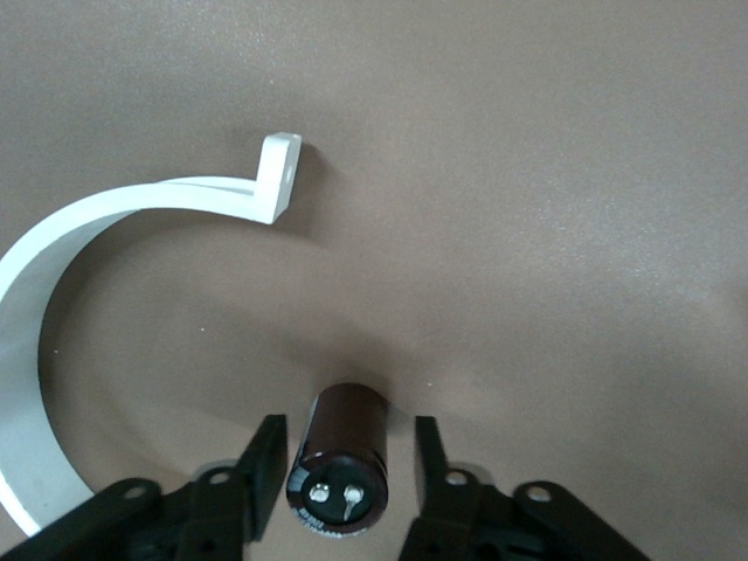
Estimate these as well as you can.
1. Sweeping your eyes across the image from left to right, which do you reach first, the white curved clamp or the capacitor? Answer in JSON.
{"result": "the white curved clamp"}
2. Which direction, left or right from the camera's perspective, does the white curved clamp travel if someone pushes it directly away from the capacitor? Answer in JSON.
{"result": "left"}
